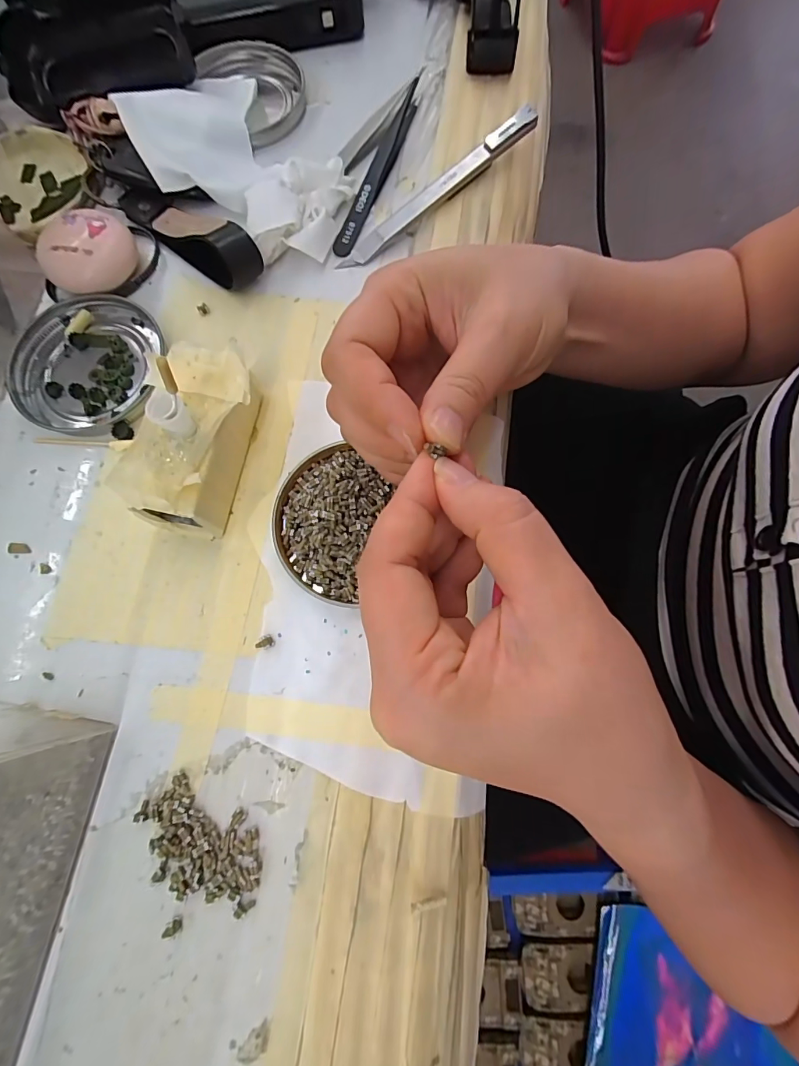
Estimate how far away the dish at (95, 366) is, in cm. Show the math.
Edges: (13, 350), (165, 350)
Physical size parallel to the image plane ≈ 8.1 cm
Apparent size = 165 − 13 = 152 px
Focal length ≈ 430 px
Depth = focal length × physical size / apparent size = 430 × 8.1 / 152 = 22.9 cm
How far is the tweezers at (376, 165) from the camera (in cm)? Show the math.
Edges: (419, 75), (339, 258)
Physical size parallel to the image plane ≈ 11.8 cm
Apparent size = √((419 − 339)² + (258 − 75)²) = 200 px
Depth = focal length × physical size / apparent size = 430 × 11.8 / 200 = 25.4 cm
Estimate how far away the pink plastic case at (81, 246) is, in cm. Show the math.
Edges: (35, 252), (138, 252)
Physical size parallel to the image plane ≈ 5.6 cm
Apparent size = 138 − 35 = 103 px
Depth = focal length × physical size / apparent size = 430 × 5.6 / 103 = 23.4 cm
